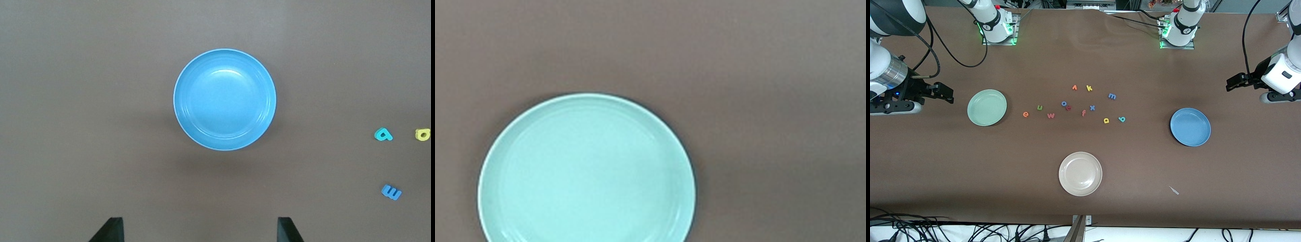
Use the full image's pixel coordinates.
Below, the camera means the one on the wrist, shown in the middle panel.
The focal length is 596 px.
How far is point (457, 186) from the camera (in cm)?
56.7
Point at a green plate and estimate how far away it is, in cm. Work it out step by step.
Pixel: (586, 197)
Edges: (476, 197), (696, 197)
Size in pixels = 696 - 476 = 220 px
Real size ≈ 20.1 cm
Depth = focal length × real size / size in pixels = 596 × 20.1 / 220 = 54.5 cm
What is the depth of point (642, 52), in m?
0.547
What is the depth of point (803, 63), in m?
0.548
